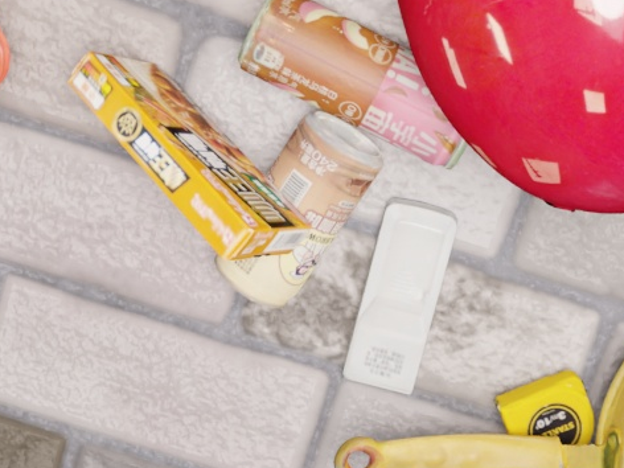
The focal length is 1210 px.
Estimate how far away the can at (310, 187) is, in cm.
75.8
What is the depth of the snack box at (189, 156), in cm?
71.5
